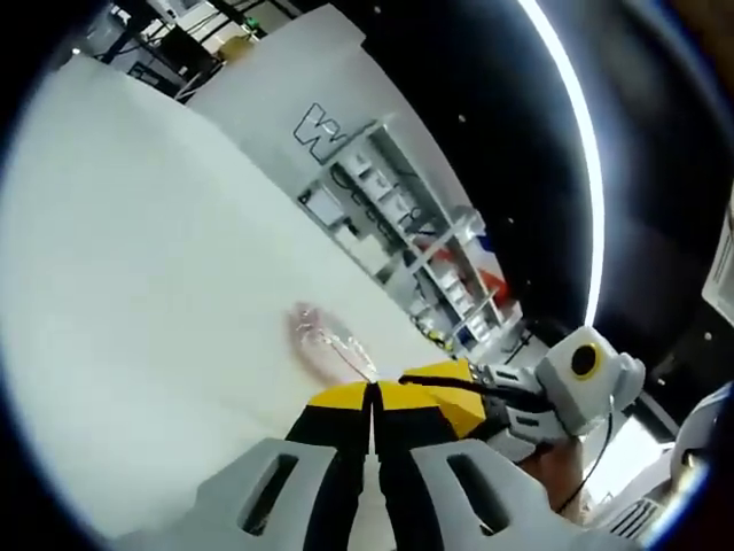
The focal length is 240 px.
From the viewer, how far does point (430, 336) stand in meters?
1.279

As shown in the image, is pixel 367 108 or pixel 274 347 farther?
pixel 367 108

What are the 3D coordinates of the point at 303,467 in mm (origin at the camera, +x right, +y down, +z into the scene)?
(-18, 51, 48)

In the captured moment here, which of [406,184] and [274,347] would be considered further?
[406,184]

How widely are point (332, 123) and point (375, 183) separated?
92.9 centimetres

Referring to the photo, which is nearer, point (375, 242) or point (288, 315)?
point (288, 315)

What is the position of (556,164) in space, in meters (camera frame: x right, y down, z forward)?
(1.963, -1.164, 1.802)

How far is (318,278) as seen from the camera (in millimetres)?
389

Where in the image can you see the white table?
(148,287)

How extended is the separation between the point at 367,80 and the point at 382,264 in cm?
231.3

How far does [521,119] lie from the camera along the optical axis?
171.9 cm

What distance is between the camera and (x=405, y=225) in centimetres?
340.8

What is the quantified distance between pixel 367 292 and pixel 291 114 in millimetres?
2457

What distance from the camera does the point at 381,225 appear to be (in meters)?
3.202

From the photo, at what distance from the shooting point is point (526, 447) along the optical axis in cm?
9.7

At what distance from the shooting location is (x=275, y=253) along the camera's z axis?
0.301 m

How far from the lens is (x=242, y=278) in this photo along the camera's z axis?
0.179 metres

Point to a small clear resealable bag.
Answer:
[325, 336]

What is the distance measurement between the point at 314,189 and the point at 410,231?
5.210 ft
